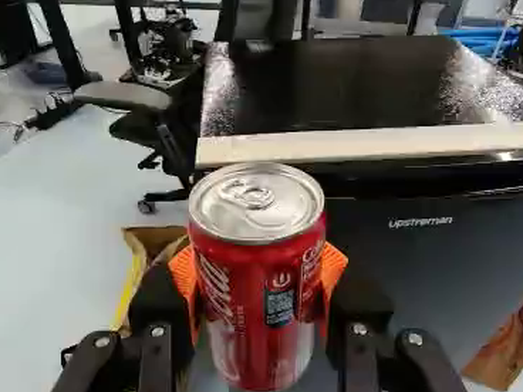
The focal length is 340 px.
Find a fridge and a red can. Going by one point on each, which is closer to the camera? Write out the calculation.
Fridge: pixel (418, 284), depth ≈ 46.0 cm
Red can: pixel (256, 334), depth ≈ 15.0 cm
Compare the depths: 15.0 < 46.0
Closer to the camera: red can
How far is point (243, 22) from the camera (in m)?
0.77
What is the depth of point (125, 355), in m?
0.12
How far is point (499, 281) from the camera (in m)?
0.47
